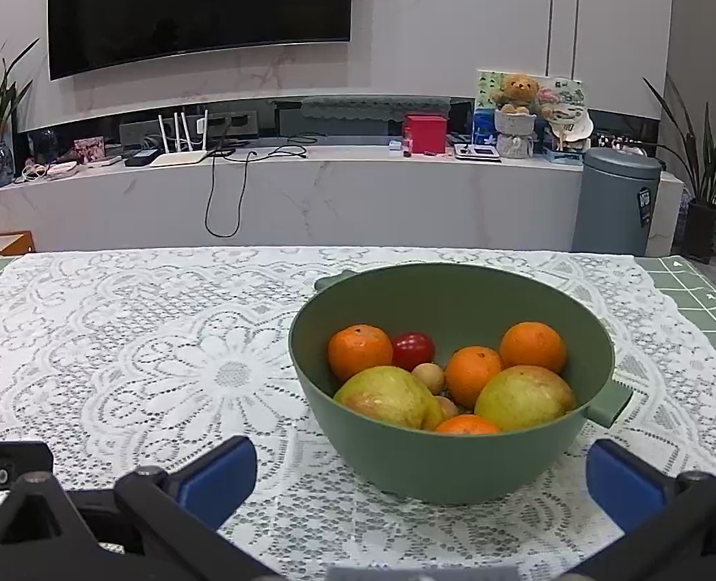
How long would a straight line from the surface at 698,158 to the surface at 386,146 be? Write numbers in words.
one hundred twenty-two centimetres
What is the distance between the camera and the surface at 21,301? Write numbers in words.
fifty-five centimetres
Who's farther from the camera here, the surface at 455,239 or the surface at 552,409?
the surface at 455,239
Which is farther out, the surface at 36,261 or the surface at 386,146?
the surface at 386,146
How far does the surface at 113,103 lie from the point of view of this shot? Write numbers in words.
one hundred eighty-two centimetres
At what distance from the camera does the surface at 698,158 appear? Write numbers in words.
one hundred sixty-two centimetres
